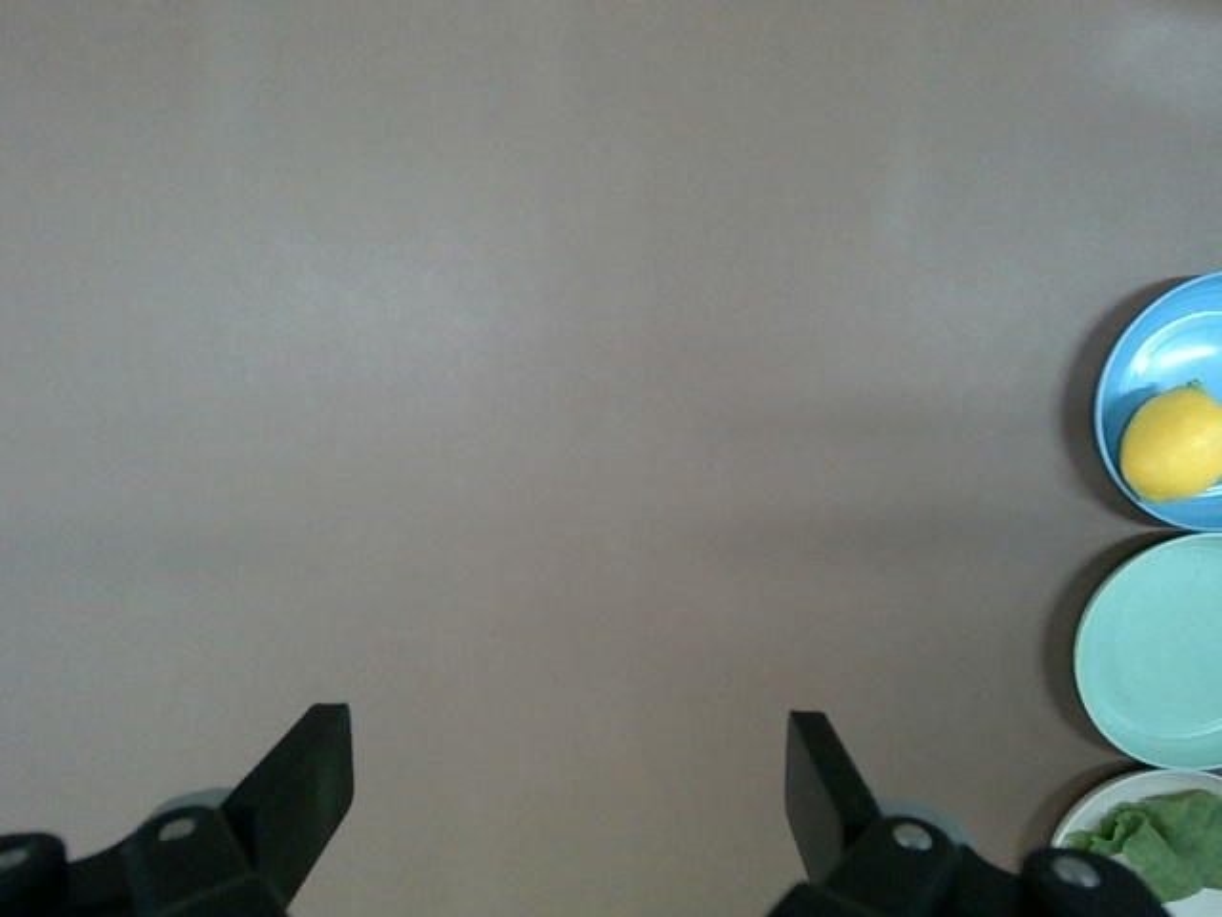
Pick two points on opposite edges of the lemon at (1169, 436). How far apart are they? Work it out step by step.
True size ≈ 8.1 cm
Edge pixels: (1169, 390), (1169, 501)
Apparent size = 501 − 390 = 111 px
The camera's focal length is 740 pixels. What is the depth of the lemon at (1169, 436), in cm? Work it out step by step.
Distance = focal length × true size ÷ apparent size = 740 × 8.1 ÷ 111 = 54.0 cm
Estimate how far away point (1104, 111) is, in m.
0.548
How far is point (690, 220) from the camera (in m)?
0.565
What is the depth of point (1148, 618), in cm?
59.1
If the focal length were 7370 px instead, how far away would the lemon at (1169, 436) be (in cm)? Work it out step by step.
Distance = focal length × true size ÷ apparent size = 7370 × 8.1 ÷ 111 = 537.8 cm
